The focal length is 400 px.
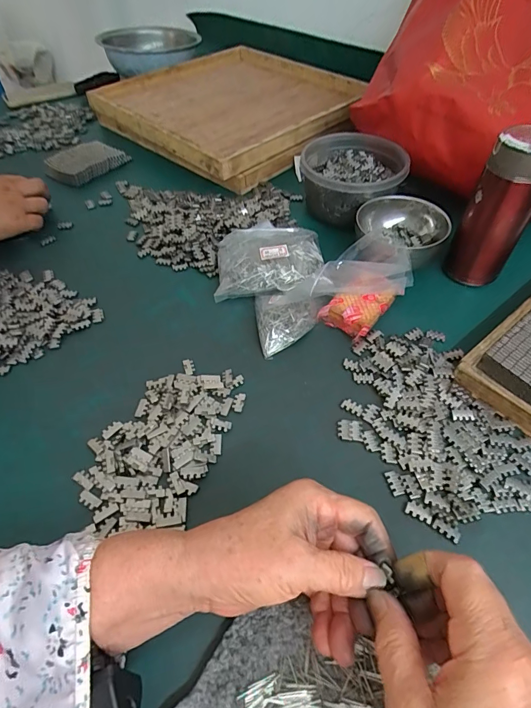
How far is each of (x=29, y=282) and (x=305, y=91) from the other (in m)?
0.64

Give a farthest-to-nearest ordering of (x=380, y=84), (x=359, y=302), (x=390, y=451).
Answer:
(x=380, y=84) → (x=359, y=302) → (x=390, y=451)

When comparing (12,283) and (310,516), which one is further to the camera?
(12,283)

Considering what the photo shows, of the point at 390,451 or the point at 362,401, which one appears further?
the point at 362,401

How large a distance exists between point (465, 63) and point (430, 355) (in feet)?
1.25

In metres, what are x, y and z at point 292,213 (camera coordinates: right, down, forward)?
(0.040, -0.210, 0.594)

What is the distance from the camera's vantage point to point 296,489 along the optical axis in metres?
0.25

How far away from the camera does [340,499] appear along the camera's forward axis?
9.84 inches

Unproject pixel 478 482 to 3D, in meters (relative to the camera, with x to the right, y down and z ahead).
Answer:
(0.175, 0.105, 0.327)

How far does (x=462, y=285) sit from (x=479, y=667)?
417 millimetres

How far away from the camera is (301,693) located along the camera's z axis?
0.24m

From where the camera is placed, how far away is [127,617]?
22.7cm

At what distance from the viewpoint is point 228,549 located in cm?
21.9

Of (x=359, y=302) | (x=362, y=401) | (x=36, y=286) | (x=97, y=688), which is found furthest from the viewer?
(x=36, y=286)

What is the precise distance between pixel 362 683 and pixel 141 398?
28.0cm

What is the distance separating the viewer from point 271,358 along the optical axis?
1.390 ft

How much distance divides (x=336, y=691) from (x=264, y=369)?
10.22 inches

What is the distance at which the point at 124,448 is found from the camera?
0.35 m

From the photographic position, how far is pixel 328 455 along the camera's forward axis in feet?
1.15

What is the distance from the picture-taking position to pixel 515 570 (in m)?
0.29

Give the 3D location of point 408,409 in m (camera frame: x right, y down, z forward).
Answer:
(0.131, 0.051, 0.367)

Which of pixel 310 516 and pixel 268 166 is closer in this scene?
pixel 310 516

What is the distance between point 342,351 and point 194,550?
0.26 m
